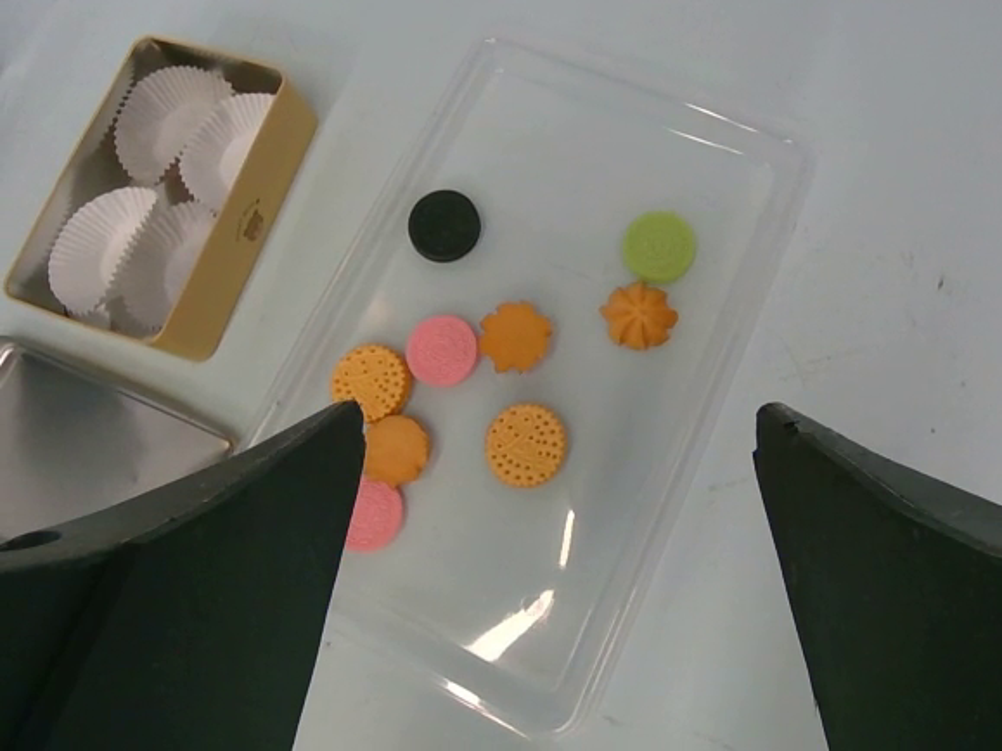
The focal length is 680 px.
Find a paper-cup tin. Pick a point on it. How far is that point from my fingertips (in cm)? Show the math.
Where the fingertips would meet: at (556, 416), depth ≈ 14.9 cm
Paper-cup tin: at (170, 102), depth ≈ 45.7 cm
Ahead = object depth - fingertip depth = 45.7 - 14.9 = 30.8 cm
Right of the fingertips ≈ -26.6 cm
Down from the fingertips ≈ -17.9 cm
Total distance = √(ahead² + right² + down²) = √(30.8² + (-26.6)² + (-17.9)²) = 44.5 cm
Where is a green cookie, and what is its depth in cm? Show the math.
Pixel: (660, 241)
Edges: (623, 247), (696, 247)
Apparent span = 696 - 623 = 73 px
Physical span ≈ 4.4 cm
Distance from the camera = focal length × physical span / apparent span = 680 × 4.4 / 73 = 41.0 cm
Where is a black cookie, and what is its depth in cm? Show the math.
Pixel: (443, 222)
Edges: (409, 226), (480, 226)
Apparent span = 480 - 409 = 71 px
Physical span ≈ 4.6 cm
Distance from the camera = focal length × physical span / apparent span = 680 × 4.6 / 71 = 44.1 cm
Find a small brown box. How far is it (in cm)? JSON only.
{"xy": [194, 327], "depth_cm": 40.3}
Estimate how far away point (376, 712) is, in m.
0.368
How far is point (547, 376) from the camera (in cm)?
40.7
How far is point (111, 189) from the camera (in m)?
0.439
